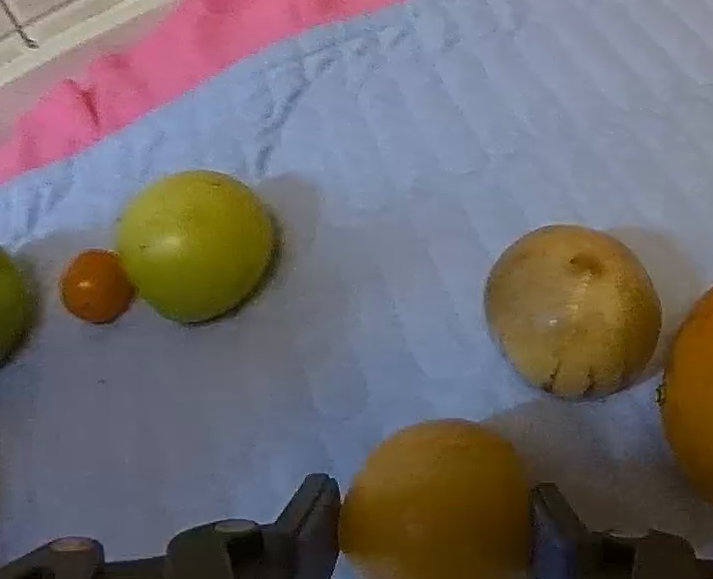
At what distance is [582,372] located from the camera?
17.2 centimetres

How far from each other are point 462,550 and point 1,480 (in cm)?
17.0

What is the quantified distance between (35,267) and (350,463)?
0.160m

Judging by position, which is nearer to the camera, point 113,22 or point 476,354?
point 476,354

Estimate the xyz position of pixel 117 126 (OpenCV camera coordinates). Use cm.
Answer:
(-10.6, -7.1, 31.3)

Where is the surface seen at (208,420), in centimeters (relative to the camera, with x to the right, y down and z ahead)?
(-4.4, 3.8, 21.7)

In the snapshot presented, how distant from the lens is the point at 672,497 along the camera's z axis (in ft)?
0.545

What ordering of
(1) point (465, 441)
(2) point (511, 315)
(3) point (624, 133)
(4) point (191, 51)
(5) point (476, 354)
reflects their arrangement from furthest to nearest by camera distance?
(4) point (191, 51)
(3) point (624, 133)
(5) point (476, 354)
(2) point (511, 315)
(1) point (465, 441)

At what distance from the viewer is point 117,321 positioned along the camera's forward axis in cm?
25.0

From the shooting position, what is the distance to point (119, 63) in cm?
33.7

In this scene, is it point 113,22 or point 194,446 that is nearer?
point 194,446

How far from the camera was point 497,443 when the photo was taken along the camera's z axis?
0.456 feet

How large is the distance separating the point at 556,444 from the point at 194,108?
20.2 centimetres

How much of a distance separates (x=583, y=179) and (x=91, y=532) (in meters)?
0.186

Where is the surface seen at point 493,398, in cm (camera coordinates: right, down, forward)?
(3.6, 2.9, 19.6)

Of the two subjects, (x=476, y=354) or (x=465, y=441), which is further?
(x=476, y=354)

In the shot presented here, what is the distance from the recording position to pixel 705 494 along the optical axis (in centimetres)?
15.3

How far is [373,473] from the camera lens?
0.139 meters

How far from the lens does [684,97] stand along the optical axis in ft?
0.772

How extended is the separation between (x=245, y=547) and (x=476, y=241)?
0.479 ft

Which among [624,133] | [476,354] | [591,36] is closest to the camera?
[476,354]

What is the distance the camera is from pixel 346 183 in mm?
254

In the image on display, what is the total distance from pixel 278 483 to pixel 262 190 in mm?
110
